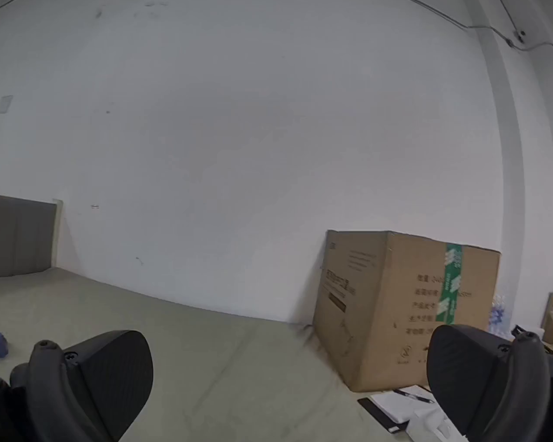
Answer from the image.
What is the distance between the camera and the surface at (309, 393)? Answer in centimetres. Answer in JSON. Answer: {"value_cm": 58.4}
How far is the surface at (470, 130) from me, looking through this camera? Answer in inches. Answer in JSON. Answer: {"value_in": 55.2}
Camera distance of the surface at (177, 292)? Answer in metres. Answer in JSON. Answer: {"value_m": 1.157}
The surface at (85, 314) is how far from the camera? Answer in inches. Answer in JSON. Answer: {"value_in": 27.6}
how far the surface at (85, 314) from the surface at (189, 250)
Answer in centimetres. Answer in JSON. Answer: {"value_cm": 58.6}
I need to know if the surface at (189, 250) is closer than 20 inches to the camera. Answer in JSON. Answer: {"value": false}
